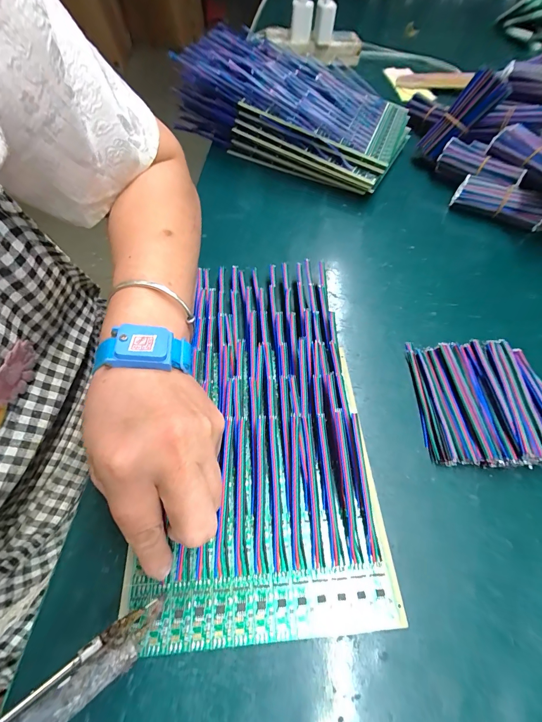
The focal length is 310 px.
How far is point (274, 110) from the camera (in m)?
0.376
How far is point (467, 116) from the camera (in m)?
0.409
